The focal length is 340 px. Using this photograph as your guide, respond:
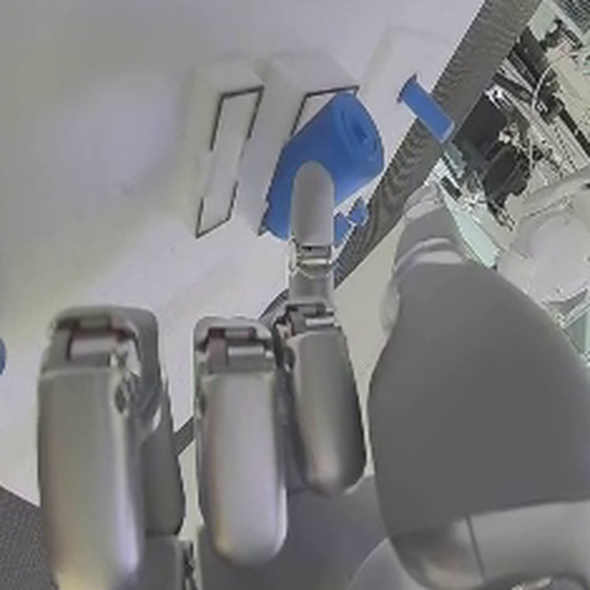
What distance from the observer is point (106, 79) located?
0.08m

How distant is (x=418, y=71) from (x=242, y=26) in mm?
177

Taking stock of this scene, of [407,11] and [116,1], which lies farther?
[407,11]

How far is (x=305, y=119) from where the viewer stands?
5.16 inches

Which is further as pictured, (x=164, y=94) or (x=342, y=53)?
(x=342, y=53)

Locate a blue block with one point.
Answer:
(340,154)

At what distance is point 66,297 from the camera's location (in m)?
0.11

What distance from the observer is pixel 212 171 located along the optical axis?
120mm

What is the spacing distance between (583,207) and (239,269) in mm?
357

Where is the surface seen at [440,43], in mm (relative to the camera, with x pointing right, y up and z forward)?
(108, 159, 218)

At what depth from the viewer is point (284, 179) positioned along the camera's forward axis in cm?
14.4

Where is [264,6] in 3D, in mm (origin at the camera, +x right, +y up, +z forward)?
(-13, 76, 98)

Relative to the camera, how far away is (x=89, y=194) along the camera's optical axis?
97 millimetres

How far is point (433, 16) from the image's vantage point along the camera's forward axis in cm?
18.0

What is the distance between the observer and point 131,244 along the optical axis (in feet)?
0.42

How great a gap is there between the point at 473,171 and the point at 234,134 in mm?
1716

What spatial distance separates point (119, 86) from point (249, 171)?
0.210 feet

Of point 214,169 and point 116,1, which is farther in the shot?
point 214,169
